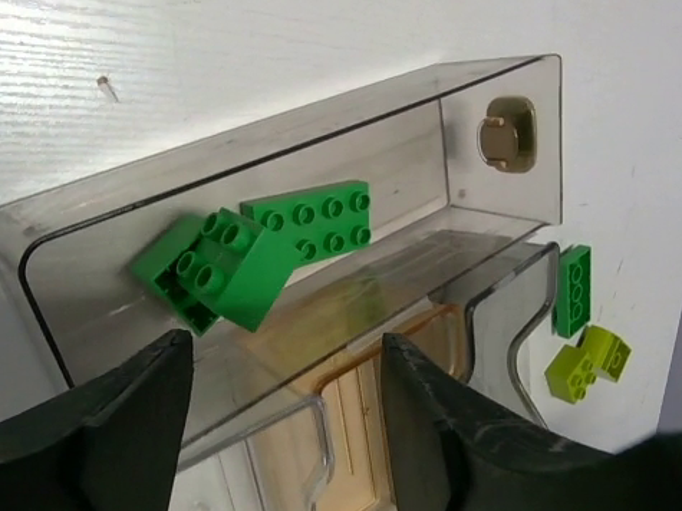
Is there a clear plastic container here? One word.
Yes

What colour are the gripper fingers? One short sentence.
The gripper fingers are black.

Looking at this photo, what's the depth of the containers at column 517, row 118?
275 mm

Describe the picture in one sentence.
A gripper's two dark fingers are over transparent plastic containers on a white surface, with green toy bricks inside one and more green and lime bricks off to the right.

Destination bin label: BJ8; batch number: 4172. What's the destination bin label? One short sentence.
The destination bin label is BJ8.

